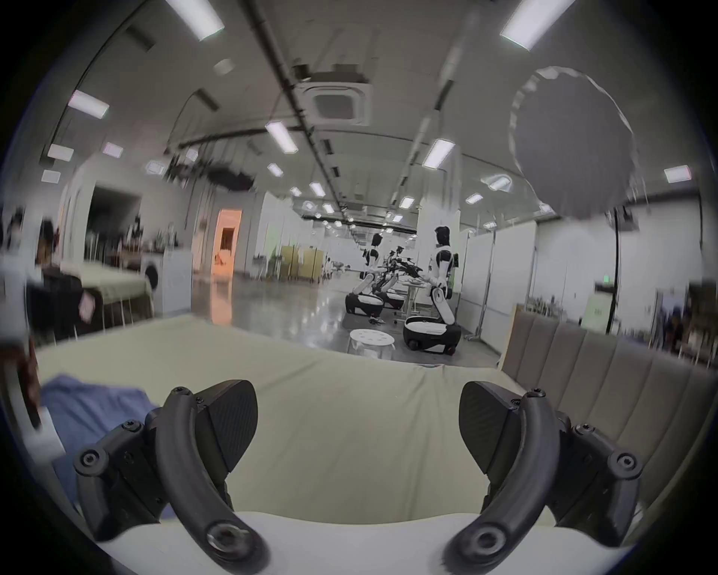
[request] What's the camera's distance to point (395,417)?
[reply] 0.558 m
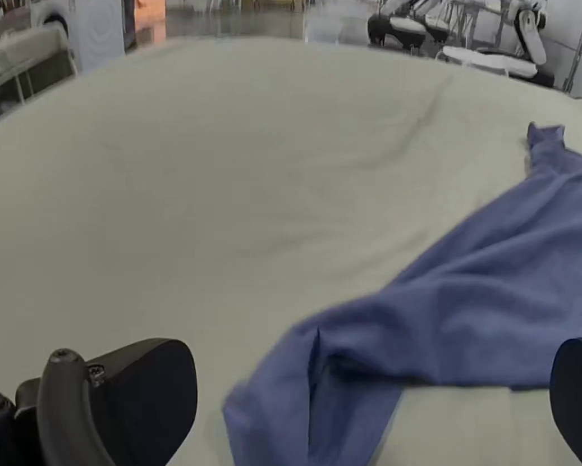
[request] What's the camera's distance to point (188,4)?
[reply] 5.455 m
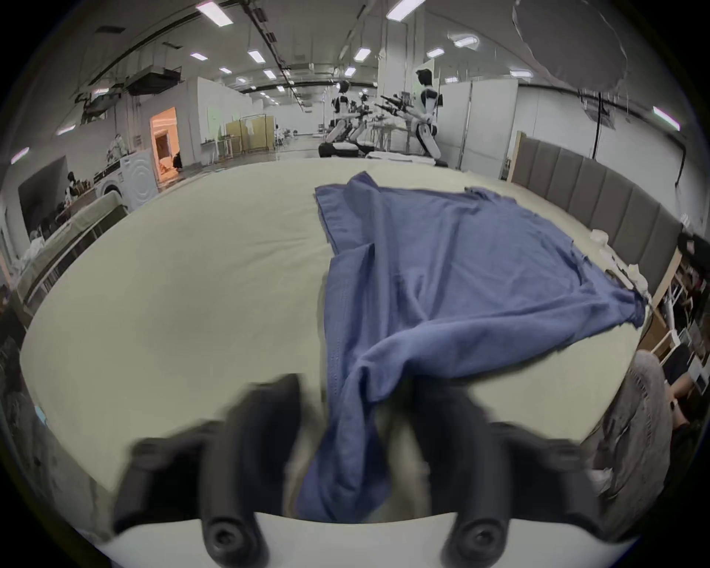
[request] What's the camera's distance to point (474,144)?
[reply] 2.383 m
